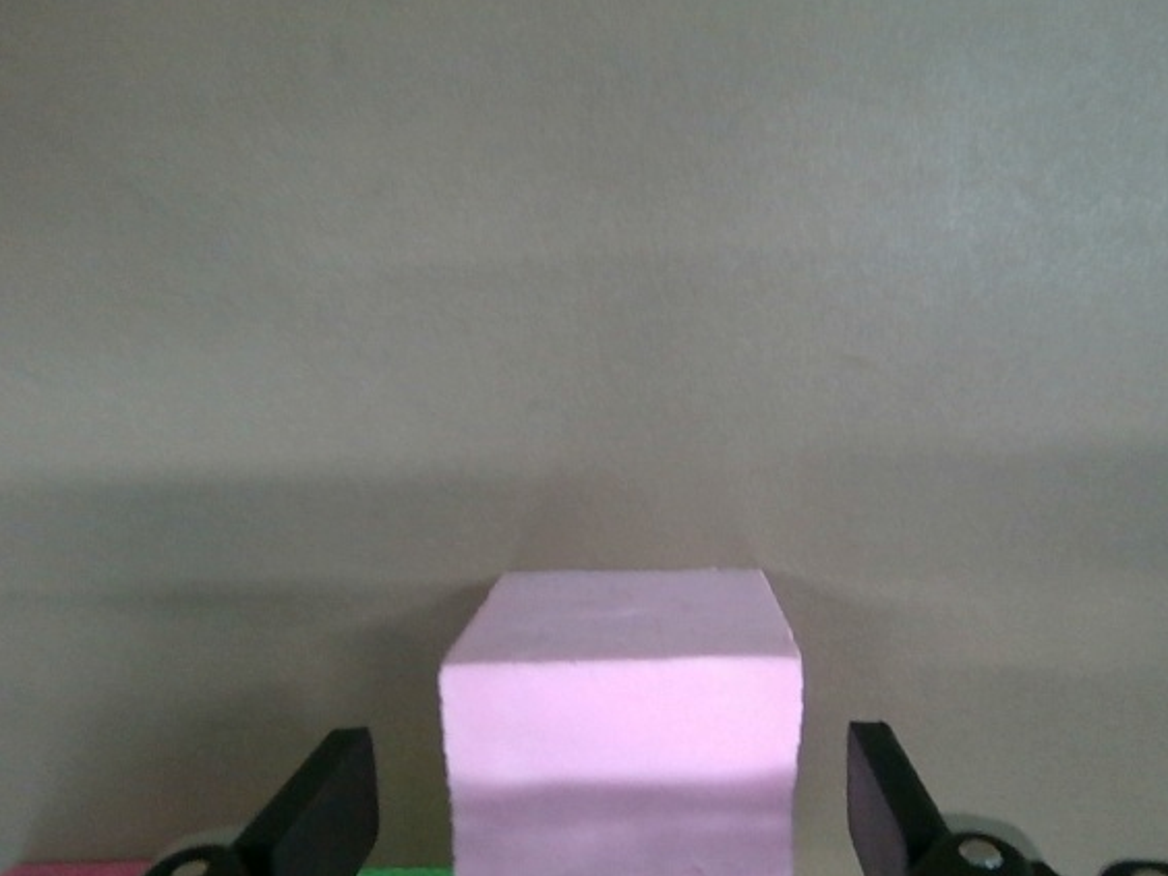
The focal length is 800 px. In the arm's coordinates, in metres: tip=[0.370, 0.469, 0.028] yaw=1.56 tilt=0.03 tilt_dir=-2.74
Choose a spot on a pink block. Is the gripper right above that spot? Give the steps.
Pink block: at (620, 767)
Where the gripper would land: (612, 740)
Offset right in the picture ≈ 0.004 m
Offset up in the picture ≈ 0.011 m (measured parallel to the ground, though from here the point appears below the landing spot)
Picture right, in the arm's axes = (cos(yaw), sin(yaw)) = (cos(1.56), sin(1.56)) = (0.011, 1.000)
Picture up, in the arm's axes = (-sin(yaw), cos(yaw)) = (-1.000, 0.011)
Move = offset right × picture right + offset up × picture up = 0.004 × (0.011, 1.000) + 0.011 × (-1.000, 0.011) = (-0.011, 0.004) m
Goal = tip + move = (0.370, 0.469) + (-0.011, 0.004) = (0.359, 0.473) m
Length of the move = √((-0.011)² + 0.004²) = 0.012 m
Lined up (within 0.02 m)? 0.012 < 0.02, so yes
